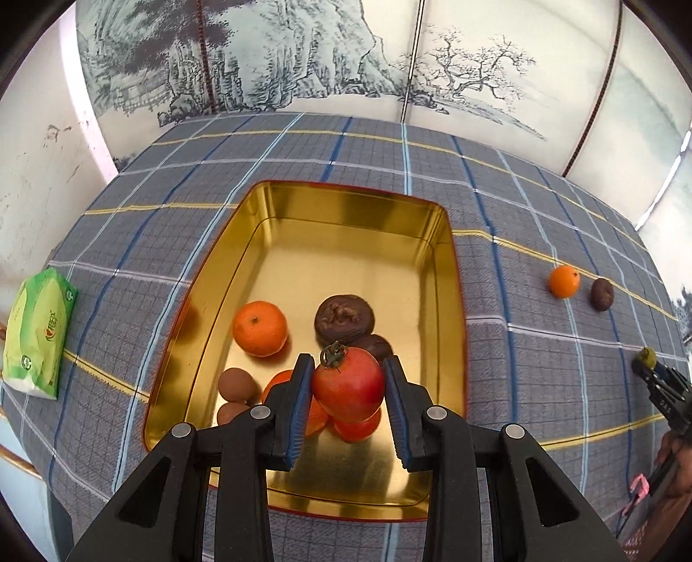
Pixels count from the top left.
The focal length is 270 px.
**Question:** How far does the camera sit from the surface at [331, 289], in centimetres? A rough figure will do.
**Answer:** 22

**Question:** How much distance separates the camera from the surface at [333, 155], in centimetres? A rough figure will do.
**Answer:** 34

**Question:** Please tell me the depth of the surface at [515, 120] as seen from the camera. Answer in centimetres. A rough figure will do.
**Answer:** 46

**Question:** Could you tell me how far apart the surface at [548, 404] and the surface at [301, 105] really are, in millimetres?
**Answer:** 723

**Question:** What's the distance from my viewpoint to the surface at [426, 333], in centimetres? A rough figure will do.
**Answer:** 20

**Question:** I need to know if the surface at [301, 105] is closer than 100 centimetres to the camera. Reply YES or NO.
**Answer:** YES

